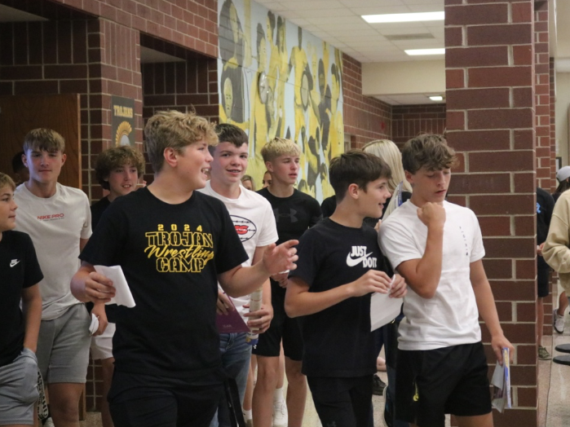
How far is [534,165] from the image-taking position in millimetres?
4747

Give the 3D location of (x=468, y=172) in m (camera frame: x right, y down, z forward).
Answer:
(1.05, -0.24, 4.78)

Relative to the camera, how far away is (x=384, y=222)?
3.47 metres

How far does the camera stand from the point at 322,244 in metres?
3.30

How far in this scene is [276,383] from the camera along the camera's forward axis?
16.3 feet

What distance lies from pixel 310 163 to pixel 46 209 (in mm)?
7946

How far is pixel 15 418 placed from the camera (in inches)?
140

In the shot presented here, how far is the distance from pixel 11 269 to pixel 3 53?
3187 millimetres

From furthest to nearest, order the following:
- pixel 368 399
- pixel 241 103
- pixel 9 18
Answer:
1. pixel 241 103
2. pixel 9 18
3. pixel 368 399

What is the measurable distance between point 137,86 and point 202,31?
66.4 inches

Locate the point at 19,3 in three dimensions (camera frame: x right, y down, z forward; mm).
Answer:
(-1796, -1423, 5629)

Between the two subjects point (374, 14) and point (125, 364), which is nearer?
point (125, 364)

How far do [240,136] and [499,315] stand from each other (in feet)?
6.20

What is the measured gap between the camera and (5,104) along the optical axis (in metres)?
6.12

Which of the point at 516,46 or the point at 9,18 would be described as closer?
the point at 516,46

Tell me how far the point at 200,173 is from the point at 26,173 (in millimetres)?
3125

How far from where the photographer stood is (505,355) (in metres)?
3.38

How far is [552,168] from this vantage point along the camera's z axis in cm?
1522

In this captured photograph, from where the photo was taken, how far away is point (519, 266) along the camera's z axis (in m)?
4.72

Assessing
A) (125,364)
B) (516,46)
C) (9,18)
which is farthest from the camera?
(9,18)

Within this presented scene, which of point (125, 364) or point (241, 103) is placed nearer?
point (125, 364)

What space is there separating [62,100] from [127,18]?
99 centimetres

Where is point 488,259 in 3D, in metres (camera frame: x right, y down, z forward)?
(1.16, 0.26, 4.76)
